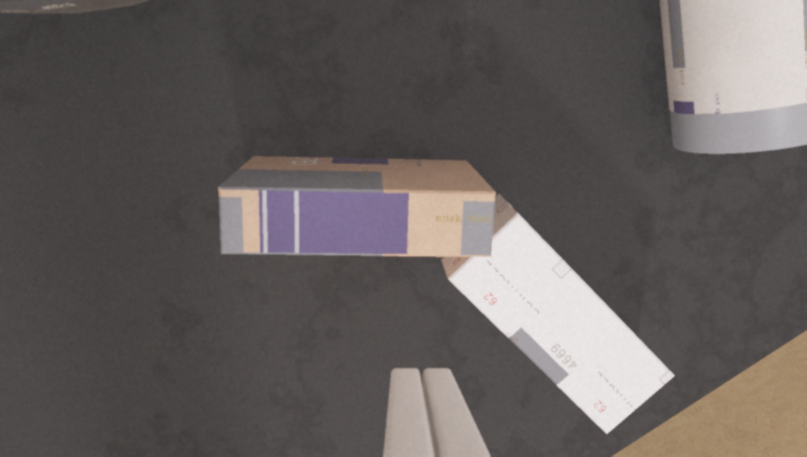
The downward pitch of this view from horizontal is 76 deg.
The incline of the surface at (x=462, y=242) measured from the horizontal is 0 deg.
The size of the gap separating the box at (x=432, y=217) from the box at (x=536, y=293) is 0.005 metres.
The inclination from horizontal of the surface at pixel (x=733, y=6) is 38 deg.
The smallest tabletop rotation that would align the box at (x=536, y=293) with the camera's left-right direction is 46 deg.
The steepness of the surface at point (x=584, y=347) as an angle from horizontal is 0 deg.
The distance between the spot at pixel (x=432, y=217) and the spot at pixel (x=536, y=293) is 0.068 metres.
